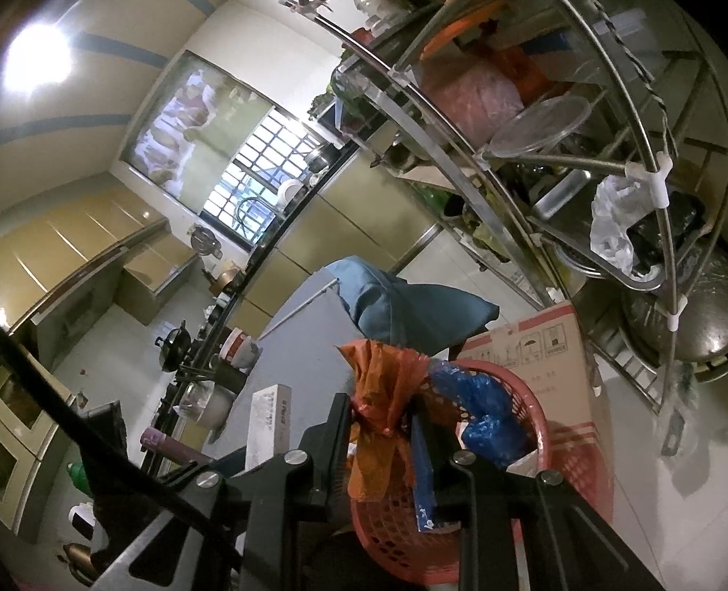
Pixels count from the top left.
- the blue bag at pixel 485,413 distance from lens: 26.1 centimetres.
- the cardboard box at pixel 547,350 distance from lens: 35.9 centimetres.
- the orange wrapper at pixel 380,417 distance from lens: 10.4 centimetres.
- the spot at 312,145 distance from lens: 226.4 centimetres.
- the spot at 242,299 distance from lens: 192.5 centimetres.
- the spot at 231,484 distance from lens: 6.5 centimetres.
